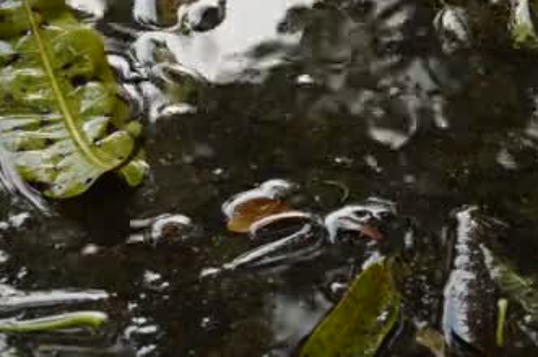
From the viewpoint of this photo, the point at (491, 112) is 459 mm away.
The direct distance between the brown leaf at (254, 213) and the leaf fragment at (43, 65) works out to 86 mm.
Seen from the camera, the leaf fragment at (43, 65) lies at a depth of 471 mm.
